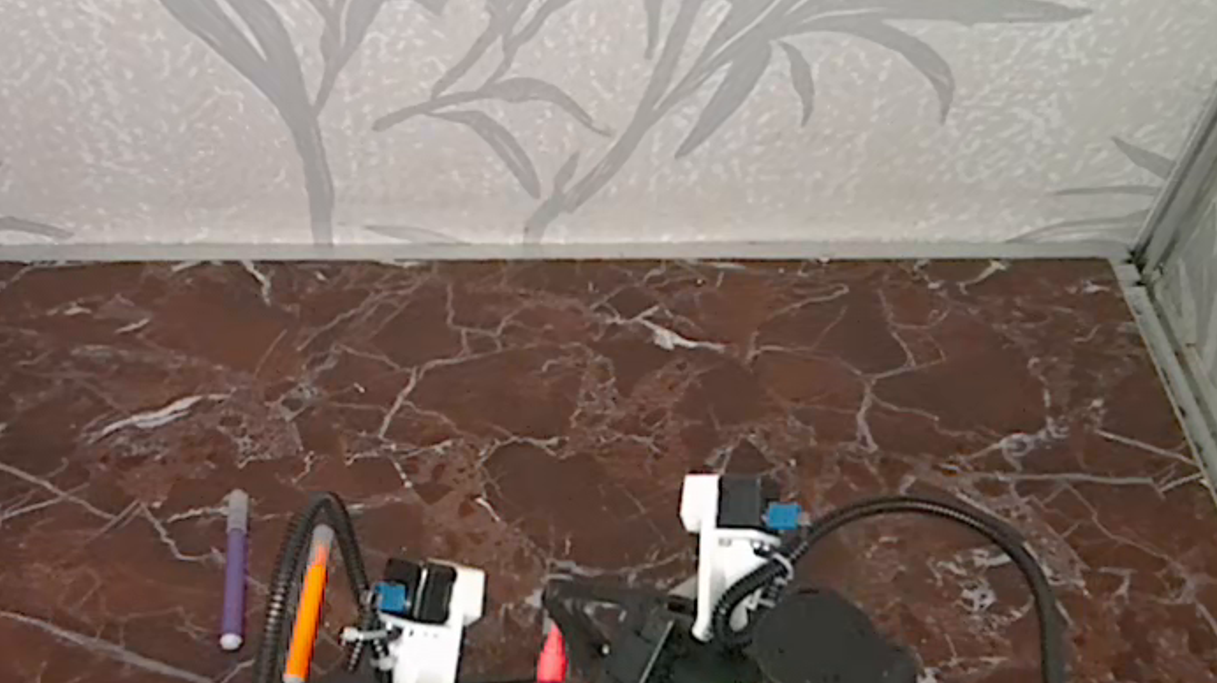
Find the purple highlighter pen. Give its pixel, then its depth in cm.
(233, 622), 97.7 cm
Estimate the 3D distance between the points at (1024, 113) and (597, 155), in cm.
38.4
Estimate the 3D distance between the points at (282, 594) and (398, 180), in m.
0.70
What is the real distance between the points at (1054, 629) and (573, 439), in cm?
40.0
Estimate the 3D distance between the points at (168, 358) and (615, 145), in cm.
45.1
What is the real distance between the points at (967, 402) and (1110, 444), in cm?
12.0
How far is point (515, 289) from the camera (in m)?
1.22
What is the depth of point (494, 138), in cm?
118.0
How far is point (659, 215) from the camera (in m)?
1.25
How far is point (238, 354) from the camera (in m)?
1.17
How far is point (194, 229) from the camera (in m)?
1.27
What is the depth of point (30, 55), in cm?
111.1
